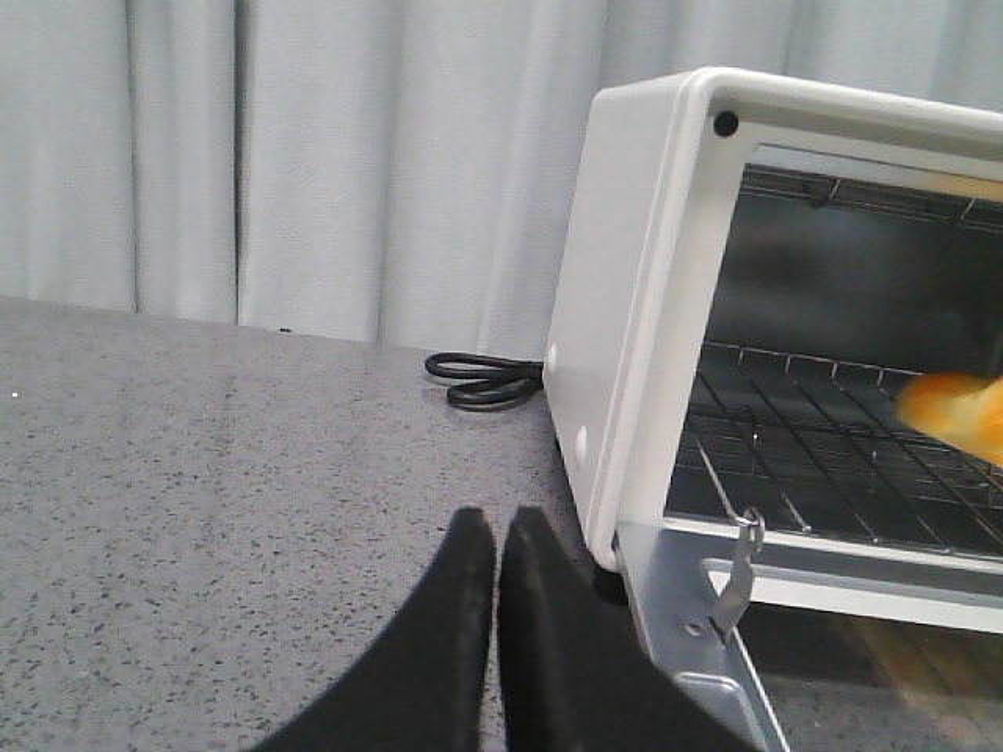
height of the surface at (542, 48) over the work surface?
about 23.0 cm
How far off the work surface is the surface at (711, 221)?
about 15.8 cm
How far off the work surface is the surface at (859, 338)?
about 7.6 cm
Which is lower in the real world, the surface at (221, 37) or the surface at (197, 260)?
the surface at (197, 260)
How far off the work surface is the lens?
about 18.2 cm
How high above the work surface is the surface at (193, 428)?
about 0.0 cm
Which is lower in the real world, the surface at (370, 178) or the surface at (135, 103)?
the surface at (370, 178)
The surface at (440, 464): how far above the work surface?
about 0.0 cm
